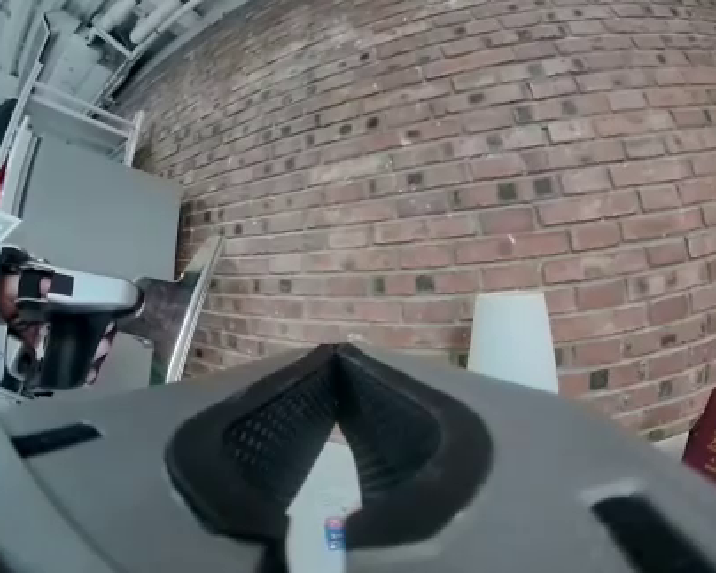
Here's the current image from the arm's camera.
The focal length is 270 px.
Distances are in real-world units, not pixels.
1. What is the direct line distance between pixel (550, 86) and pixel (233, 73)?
1.119 m
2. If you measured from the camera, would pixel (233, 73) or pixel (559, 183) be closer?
pixel (559, 183)
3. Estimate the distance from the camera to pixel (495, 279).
0.535 m
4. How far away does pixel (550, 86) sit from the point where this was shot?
0.440 m
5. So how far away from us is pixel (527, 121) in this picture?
0.474 m
